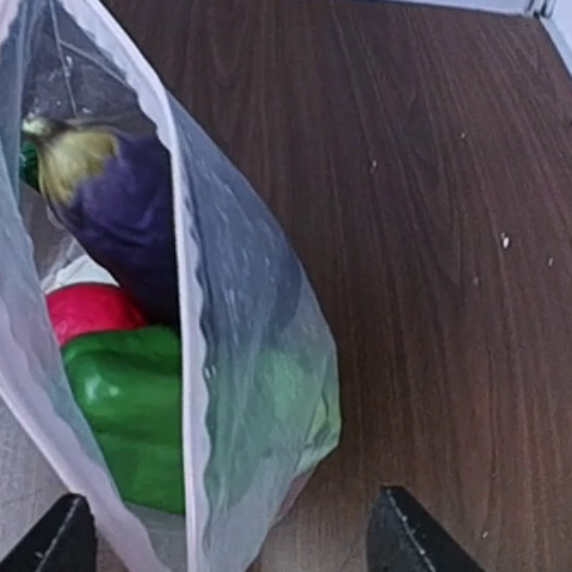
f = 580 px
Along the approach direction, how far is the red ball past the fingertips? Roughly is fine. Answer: about 0.16m
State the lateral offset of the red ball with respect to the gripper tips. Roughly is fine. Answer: 0.07m to the left
